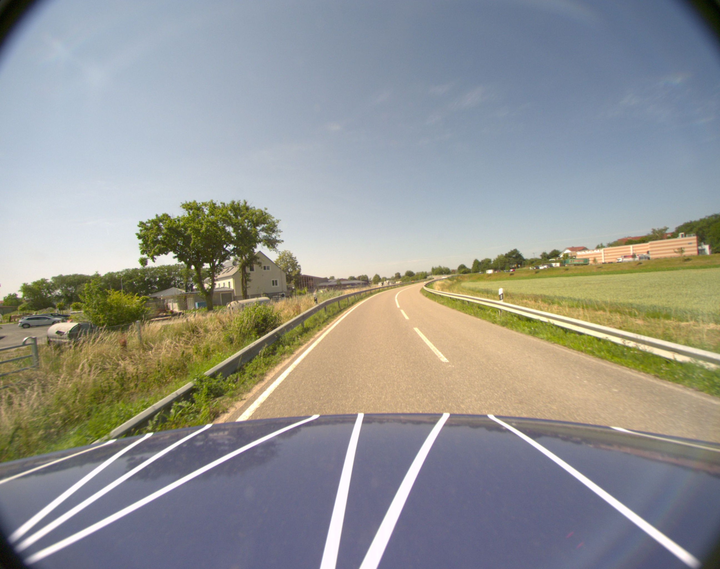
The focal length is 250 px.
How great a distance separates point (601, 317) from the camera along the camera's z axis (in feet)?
43.3

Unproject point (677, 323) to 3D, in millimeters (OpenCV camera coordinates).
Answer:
(13159, 1510, 10529)

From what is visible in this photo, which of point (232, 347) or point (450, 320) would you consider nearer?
point (232, 347)

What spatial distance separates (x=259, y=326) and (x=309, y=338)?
2.60 m

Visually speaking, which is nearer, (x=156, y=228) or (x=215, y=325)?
(x=215, y=325)

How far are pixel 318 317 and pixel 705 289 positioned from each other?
25.8m

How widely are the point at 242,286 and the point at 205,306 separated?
7921 mm

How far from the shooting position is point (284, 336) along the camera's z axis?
23.5 ft

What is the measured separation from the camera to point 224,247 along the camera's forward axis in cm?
3457

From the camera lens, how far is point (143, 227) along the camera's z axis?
30.9 m

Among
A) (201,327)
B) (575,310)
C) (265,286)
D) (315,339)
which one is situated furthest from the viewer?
(265,286)

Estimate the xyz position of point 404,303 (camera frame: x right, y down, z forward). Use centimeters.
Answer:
(343, 129, 2012)

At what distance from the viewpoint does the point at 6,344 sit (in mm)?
19541

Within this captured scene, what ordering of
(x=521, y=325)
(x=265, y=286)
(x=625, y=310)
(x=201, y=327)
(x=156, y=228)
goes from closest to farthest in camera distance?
1. (x=521, y=325)
2. (x=201, y=327)
3. (x=625, y=310)
4. (x=156, y=228)
5. (x=265, y=286)

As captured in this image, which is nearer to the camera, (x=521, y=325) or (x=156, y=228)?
(x=521, y=325)

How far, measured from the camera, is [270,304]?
1770 centimetres

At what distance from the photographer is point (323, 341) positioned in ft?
24.5

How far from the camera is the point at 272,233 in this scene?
39.8m

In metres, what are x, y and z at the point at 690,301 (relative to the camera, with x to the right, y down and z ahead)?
(15.82, 0.69, 12.14)

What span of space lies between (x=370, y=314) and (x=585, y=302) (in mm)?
13780

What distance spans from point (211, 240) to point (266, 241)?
895 centimetres

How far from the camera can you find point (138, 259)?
29.4 meters

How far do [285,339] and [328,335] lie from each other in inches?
65.8
